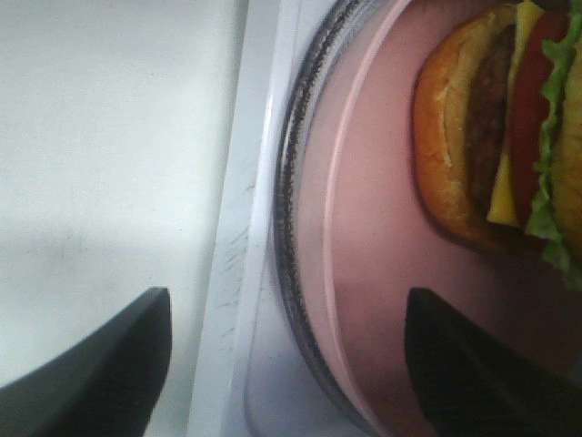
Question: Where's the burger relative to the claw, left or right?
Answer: right

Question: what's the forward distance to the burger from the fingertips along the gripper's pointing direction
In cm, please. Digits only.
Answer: 6.1

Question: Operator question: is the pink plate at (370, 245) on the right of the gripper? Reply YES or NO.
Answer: YES

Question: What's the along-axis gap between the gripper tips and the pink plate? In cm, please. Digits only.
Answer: 6.7

